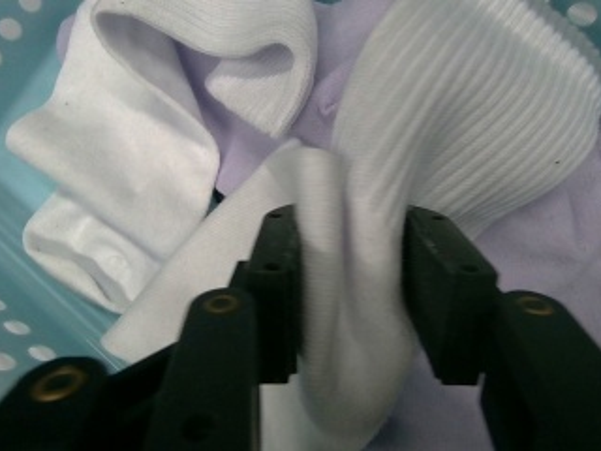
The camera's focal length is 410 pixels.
Looking at this photo, what's the depth of the surface at (310, 19)?
1: 59 millimeters
2: 30 millimeters
3: 119 millimeters
3
Estimate the camera's range to the white ribbed sock at (446, 121).
1: 103 millimeters
2: 152 millimeters
1
Work out how far the white ribbed sock at (446, 121) is from the surface at (224, 124).
1: 32 millimeters
2: 85 millimeters
3: 137 millimeters
4: 52 millimeters
2
What distance separates the surface at (286, 134) from the surface at (38, 408)?
1: 90 millimeters
2: 19 millimeters
3: 196 millimeters
4: 42 millimeters
1
For the surface at (38, 408) and the surface at (224, 124), whose distance to the camera is larger?
1: the surface at (224, 124)
2: the surface at (38, 408)
1
I need to know if the surface at (286, 134) is closer than 200 millimeters to the camera.
1: No
2: Yes
2
So how far away from us is the surface at (568, 183) in this picture?
1: 124 millimeters
2: 321 millimeters
3: 199 millimeters
4: 77 millimeters
1
